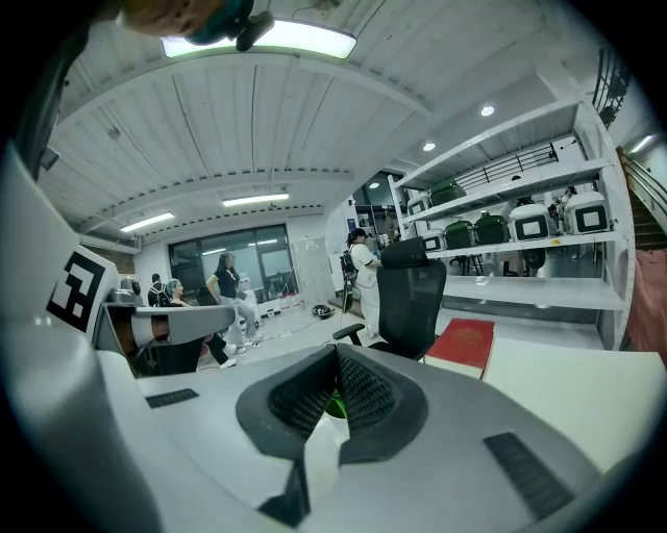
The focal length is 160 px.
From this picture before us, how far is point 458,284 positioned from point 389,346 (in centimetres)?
110.7

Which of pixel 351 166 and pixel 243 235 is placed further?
pixel 243 235

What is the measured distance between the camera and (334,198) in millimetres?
4129

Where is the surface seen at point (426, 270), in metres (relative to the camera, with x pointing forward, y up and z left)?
(0.818, -0.006, -0.509)

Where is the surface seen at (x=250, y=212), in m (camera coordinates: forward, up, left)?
(4.014, 1.598, 2.439)

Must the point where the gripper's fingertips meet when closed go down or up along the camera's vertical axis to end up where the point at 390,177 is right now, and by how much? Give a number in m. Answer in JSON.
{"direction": "up", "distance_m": 1.151}

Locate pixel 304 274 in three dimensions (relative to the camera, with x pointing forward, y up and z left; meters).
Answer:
(4.225, -0.145, 0.862)

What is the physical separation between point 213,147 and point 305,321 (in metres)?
3.58

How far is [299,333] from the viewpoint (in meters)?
2.87

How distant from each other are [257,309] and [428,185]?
455.9 cm

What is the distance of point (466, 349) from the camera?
0.36 meters

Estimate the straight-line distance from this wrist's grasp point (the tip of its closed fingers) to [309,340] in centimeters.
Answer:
271.9

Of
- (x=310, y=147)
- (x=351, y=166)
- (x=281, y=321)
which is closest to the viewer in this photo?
(x=310, y=147)

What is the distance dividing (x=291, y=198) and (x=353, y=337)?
3754 millimetres

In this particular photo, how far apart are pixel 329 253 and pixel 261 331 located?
111.67 inches

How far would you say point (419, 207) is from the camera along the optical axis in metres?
1.58

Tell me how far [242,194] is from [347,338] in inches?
137.77

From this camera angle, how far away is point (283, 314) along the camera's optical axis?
420.2cm

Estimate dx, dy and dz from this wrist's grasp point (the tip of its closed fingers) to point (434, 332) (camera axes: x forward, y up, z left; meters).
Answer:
(0.639, -0.294, -0.538)

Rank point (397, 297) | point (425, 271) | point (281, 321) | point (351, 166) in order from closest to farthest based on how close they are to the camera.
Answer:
point (425, 271), point (397, 297), point (351, 166), point (281, 321)

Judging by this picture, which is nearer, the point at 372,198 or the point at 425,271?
the point at 425,271

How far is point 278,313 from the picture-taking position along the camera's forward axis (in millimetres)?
4297

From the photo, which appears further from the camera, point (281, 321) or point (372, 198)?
point (372, 198)

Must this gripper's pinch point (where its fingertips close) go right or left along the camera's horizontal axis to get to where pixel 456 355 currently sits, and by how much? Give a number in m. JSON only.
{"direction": "right", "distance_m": 0.351}

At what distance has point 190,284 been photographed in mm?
3620

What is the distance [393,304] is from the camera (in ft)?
3.38

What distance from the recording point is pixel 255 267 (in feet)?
14.24
